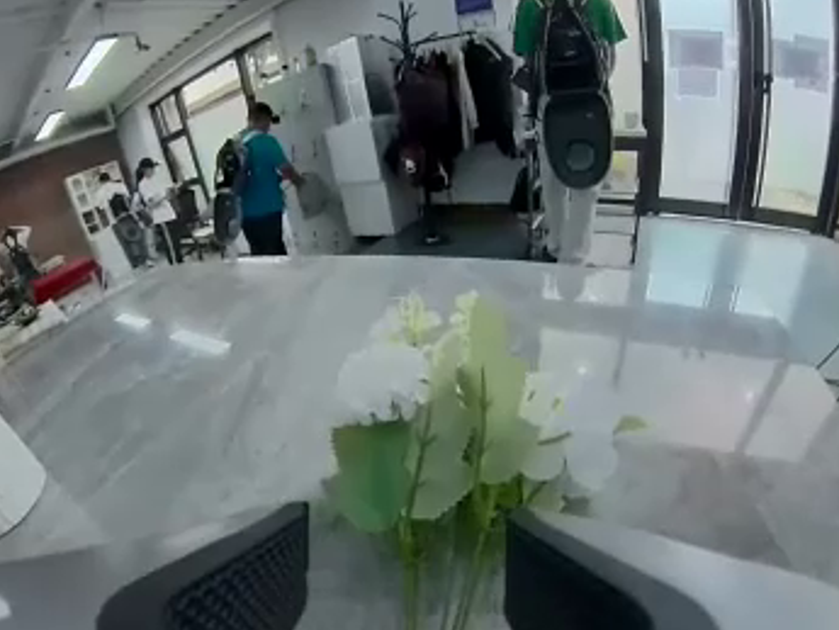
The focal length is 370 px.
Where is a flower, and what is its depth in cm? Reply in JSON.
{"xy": [383, 383], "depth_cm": 15.2}
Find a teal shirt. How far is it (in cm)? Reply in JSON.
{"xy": [254, 203], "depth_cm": 249.1}
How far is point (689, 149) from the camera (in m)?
2.284
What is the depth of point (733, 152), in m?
2.096
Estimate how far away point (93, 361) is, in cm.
44.1
